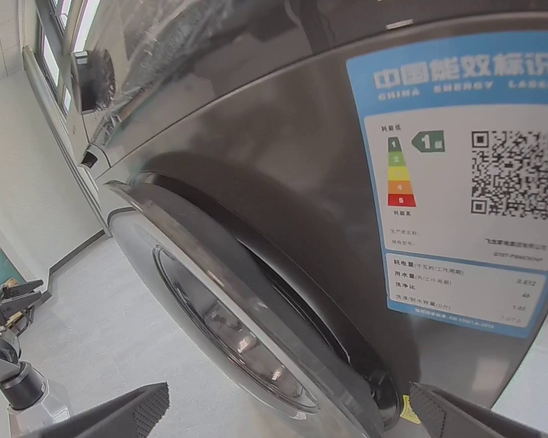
Q: Compare the depth of the point at column 360, row 230 and the point at column 384, row 116; which is closer to the camera? Answer in a sentence.
A: Of the point at column 384, row 116 and the point at column 360, row 230, the one nearer the lens is the point at column 384, row 116.
Q: Tell me the distance from the camera to the point at column 364, row 276. Use meters. No need to be exact. Answer in a sentence.
A: Measured from the camera, the point at column 364, row 276 is 0.12 meters away.
Q: Which one is closer up, the point at column 106, row 358 or the point at column 357, row 56? Answer in a sentence.
A: From the camera's viewpoint, the closer of the point at column 106, row 358 and the point at column 357, row 56 is the point at column 357, row 56.
